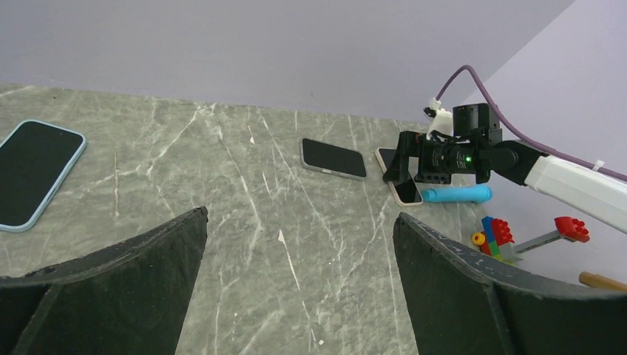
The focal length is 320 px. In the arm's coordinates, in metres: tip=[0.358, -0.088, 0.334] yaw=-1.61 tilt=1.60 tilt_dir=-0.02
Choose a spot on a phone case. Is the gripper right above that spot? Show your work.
Phone case: pixel (44, 203)
Where the gripper would land: (186, 354)
Offset right in the picture: about -0.203 m
Offset up in the picture: about 0.136 m
Picture right, in the arm's axes = (cos(yaw), sin(yaw)) = (cos(-1.61), sin(-1.61)) = (-0.039, -0.999)
Picture up, in the arm's axes = (-sin(yaw), cos(yaw)) = (0.999, -0.039)
Move = offset right * picture right + offset up * picture up = -0.203 * (-0.039, -0.999) + 0.136 * (0.999, -0.039) = (0.144, 0.197) m
New position = tip + move = (0.358, -0.088) + (0.144, 0.197) = (0.502, 0.109) m
Length of the move = sqrt(0.144^2 + 0.197^2) = 0.244 m
Lined up (within 0.02 m)? 0.244 >= 0.02, so no
